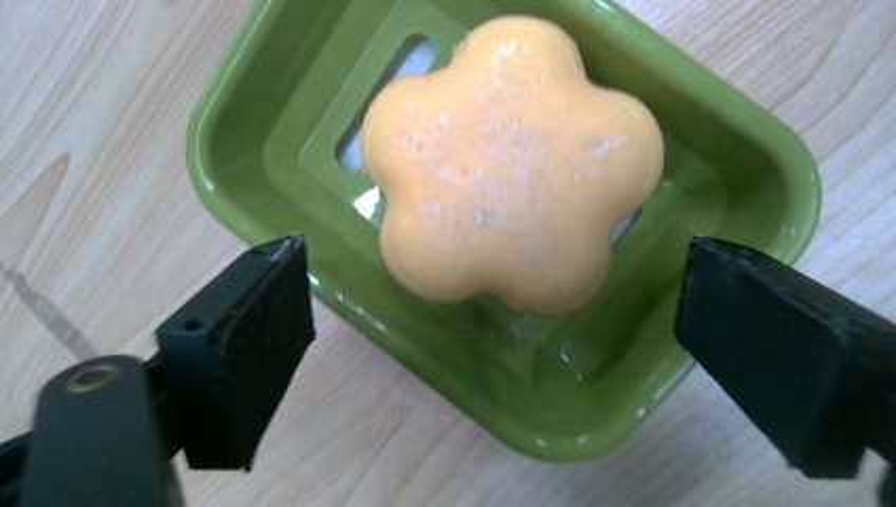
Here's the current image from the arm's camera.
What's the grasp width for the flower-shaped orange soap at pixel (512, 153) (m)? No need to be exact.
0.05

